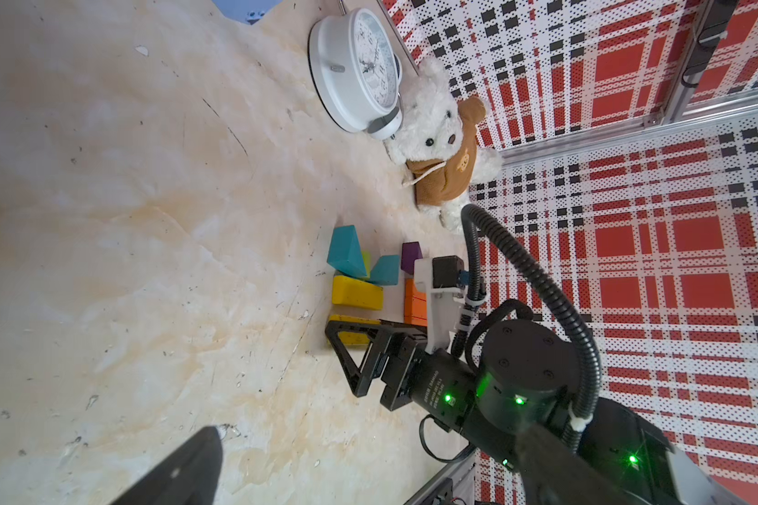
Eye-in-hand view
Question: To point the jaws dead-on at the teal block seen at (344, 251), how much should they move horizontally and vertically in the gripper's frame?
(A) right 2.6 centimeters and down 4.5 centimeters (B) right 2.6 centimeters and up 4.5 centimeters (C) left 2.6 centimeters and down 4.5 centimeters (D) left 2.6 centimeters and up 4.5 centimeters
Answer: (C) left 2.6 centimeters and down 4.5 centimeters

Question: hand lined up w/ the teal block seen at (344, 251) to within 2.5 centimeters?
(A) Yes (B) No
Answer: (B) No

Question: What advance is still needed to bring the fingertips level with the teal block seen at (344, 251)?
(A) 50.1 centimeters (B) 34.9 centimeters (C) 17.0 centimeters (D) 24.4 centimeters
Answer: (D) 24.4 centimeters

